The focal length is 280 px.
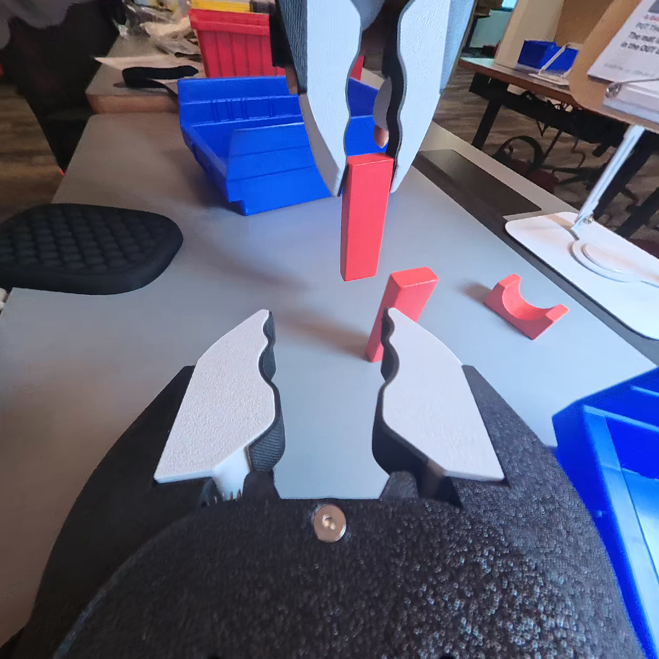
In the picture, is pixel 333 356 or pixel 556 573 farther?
pixel 333 356

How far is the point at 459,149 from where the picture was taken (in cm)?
59.6

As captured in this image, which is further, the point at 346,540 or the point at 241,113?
the point at 241,113

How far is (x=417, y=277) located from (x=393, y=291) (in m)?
0.02

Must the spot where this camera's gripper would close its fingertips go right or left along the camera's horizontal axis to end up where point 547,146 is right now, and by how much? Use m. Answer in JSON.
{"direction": "right", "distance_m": 2.113}

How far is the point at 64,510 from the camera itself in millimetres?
163

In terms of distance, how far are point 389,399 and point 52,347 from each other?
28.6 cm

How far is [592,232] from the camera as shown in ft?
1.32

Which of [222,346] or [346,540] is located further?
[222,346]

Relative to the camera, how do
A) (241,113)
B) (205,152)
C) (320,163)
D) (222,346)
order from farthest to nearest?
(241,113)
(205,152)
(320,163)
(222,346)

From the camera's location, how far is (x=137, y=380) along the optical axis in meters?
0.22

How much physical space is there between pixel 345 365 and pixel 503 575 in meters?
0.20

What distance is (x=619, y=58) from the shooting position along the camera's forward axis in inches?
10.91

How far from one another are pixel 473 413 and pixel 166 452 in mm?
78

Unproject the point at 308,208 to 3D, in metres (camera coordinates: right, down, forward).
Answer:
(-0.031, -0.172, 0.395)

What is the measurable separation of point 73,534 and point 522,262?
0.44m

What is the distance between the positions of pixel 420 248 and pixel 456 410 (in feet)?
1.04

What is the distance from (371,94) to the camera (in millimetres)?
446

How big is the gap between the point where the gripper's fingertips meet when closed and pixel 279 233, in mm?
245

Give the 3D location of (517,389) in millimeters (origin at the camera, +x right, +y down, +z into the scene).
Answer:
(162, 52, 238)

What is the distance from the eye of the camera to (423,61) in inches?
5.79

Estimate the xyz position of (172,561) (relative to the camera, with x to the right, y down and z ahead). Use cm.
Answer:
(-2.6, 3.8, 4.5)

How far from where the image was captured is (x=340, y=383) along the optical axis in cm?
22.8

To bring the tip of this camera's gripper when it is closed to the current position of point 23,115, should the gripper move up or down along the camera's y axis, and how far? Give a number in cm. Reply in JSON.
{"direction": "up", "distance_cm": 188.3}

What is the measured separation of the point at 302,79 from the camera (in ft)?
0.46

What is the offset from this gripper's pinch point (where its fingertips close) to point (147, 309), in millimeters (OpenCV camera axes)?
(-171, -10, 115)

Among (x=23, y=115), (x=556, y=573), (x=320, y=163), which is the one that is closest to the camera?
(x=556, y=573)
